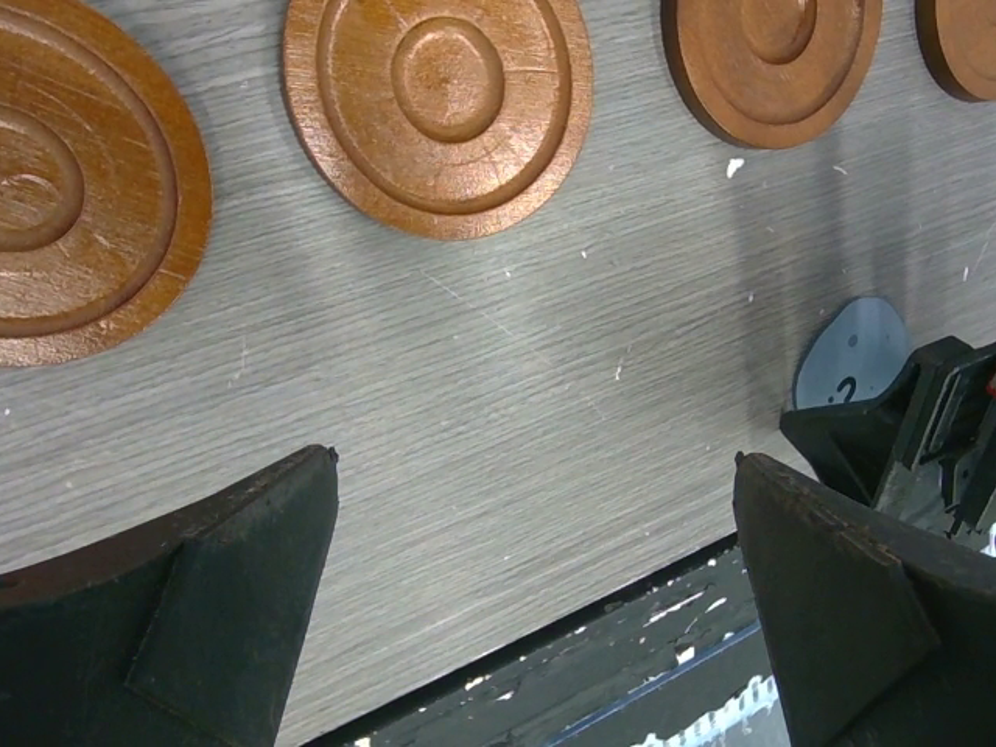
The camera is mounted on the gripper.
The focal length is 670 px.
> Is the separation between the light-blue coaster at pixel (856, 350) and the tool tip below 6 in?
No.
